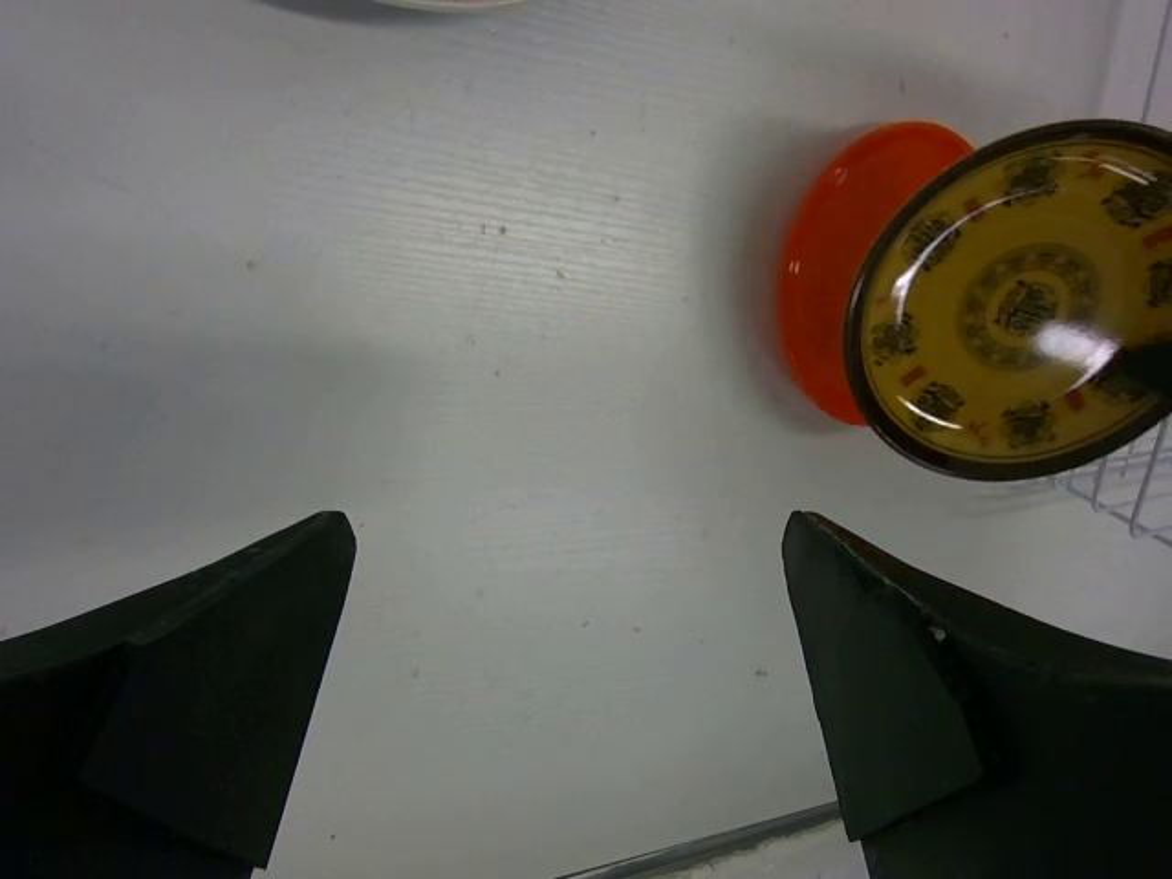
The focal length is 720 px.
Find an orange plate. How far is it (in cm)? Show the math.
Position in the image: (834, 275)
Edges: (800, 388), (904, 123)
Apparent span = √((904 − 800)² + (388 − 123)²) = 285 px
True span ≈ 13.4 cm
Depth = focal length × true span ÷ apparent span = 720 × 13.4 ÷ 285 = 33.9 cm
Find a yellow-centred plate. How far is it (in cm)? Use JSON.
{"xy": [1026, 293], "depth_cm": 29.5}
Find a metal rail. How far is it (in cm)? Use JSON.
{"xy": [733, 846], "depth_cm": 45.6}
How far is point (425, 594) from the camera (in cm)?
31.7
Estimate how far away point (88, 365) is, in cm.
24.1
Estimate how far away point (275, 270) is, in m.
0.256
